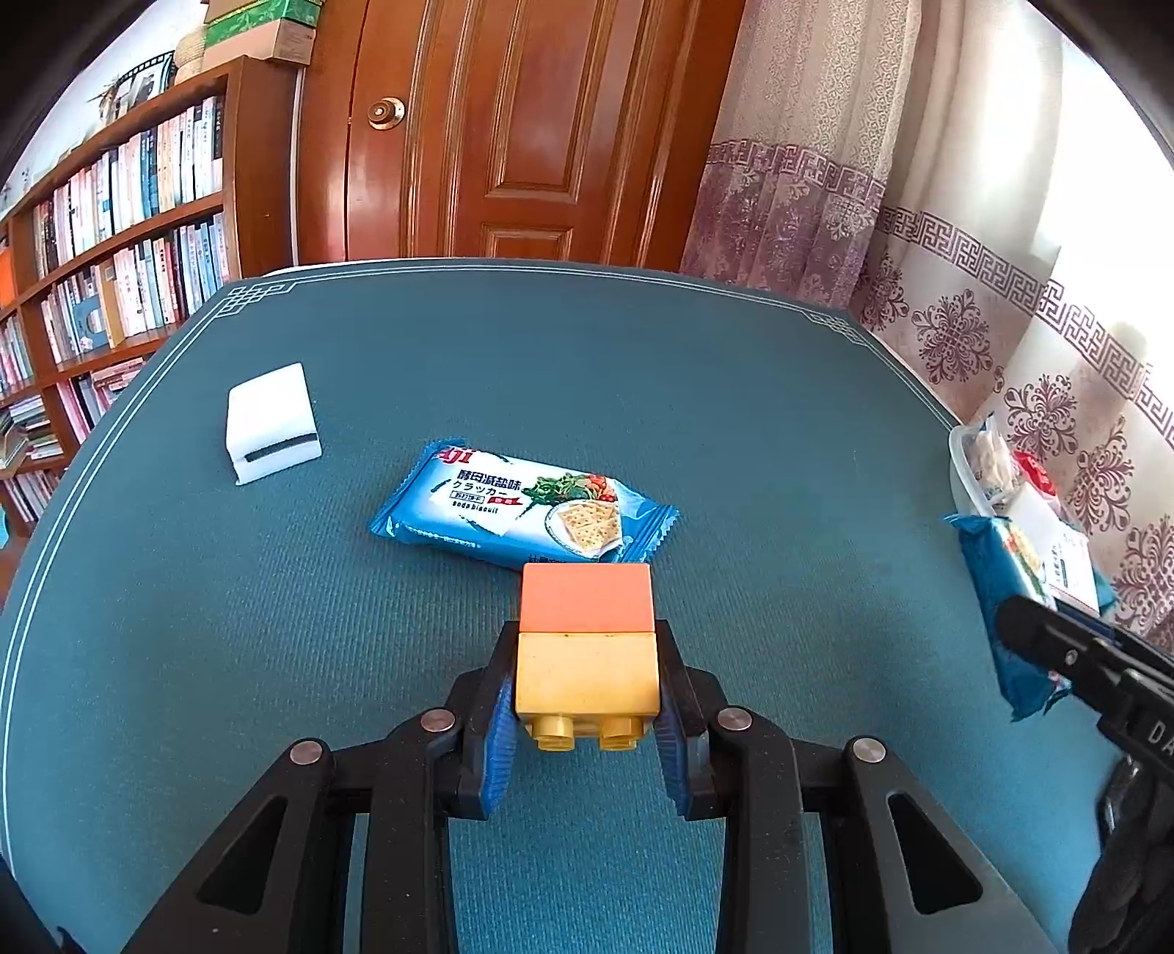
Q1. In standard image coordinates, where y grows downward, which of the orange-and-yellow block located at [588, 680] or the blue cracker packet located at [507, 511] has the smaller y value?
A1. the blue cracker packet

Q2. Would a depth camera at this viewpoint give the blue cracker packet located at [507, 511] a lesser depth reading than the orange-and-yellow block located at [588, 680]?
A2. no

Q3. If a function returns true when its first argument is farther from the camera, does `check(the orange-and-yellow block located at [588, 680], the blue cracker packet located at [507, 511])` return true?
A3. no

